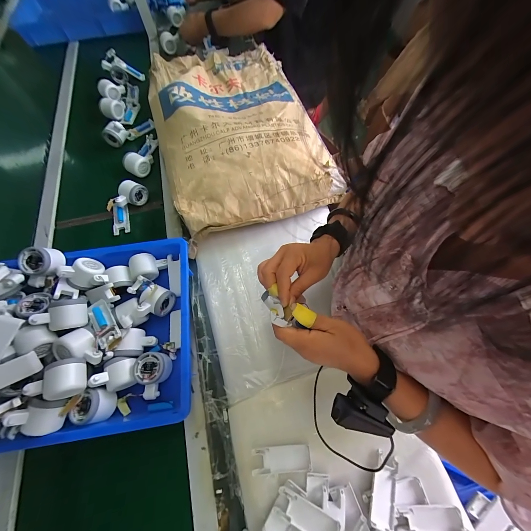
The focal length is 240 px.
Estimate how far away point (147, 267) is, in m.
0.533
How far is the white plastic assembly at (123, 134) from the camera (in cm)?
78.4
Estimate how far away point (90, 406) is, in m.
0.422
